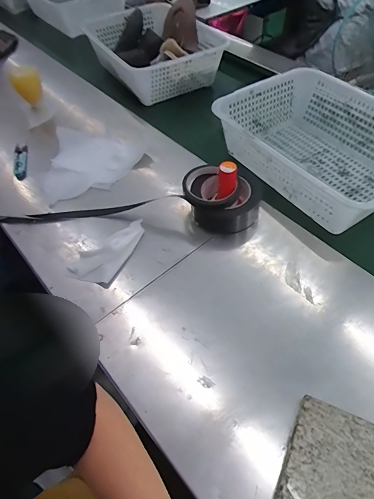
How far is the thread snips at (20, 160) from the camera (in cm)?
77.0
